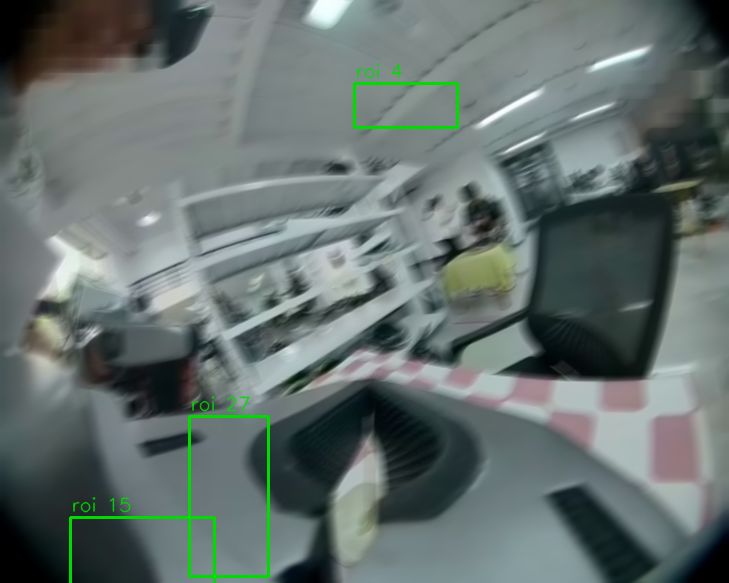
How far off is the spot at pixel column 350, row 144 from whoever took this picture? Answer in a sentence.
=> The spot at pixel column 350, row 144 has a depth from the camera of 2.29 metres.
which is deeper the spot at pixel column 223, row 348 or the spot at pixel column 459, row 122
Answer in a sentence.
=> Between the spot at pixel column 459, row 122 and the spot at pixel column 223, row 348, the one that lies farther from the camera is the spot at pixel column 459, row 122.
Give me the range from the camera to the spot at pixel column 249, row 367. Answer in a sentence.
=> The distance between the lens and the spot at pixel column 249, row 367 is 1.37 metres.
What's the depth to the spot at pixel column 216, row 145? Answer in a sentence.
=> From the lens, the spot at pixel column 216, row 145 is about 1.34 metres away.
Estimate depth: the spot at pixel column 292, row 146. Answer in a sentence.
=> The picture puts the spot at pixel column 292, row 146 at a depth of 1.80 metres.
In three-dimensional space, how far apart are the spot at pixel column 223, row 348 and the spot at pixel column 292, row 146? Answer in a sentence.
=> The spot at pixel column 292, row 146 lies at a distance from the spot at pixel column 223, row 348 of about 2.19 metres.
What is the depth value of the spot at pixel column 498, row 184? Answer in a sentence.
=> The camera depth at the spot at pixel column 498, row 184 is 3.74 metres.
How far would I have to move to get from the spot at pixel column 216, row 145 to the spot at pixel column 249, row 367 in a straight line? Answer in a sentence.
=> The distance of the spot at pixel column 216, row 145 from the spot at pixel column 249, row 367 is about 2.18 metres.
